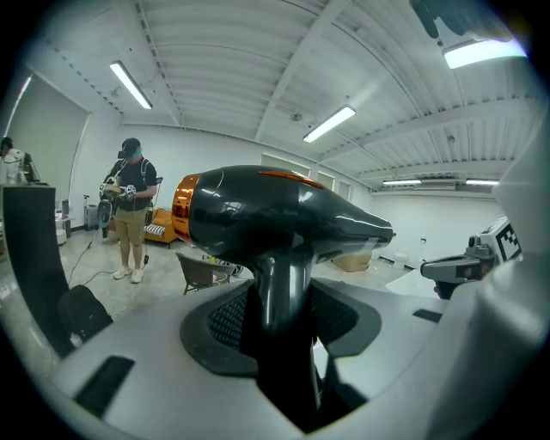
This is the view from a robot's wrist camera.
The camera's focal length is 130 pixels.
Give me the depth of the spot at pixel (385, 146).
Approximately 203.0 centimeters
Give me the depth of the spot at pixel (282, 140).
Approximately 289.0 centimeters
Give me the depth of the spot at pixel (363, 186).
Approximately 440.1 centimeters
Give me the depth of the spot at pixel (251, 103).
Approximately 173.8 centimeters
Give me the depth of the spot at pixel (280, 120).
Approximately 214.6 centimeters
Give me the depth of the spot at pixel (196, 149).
Approximately 242.3 centimeters
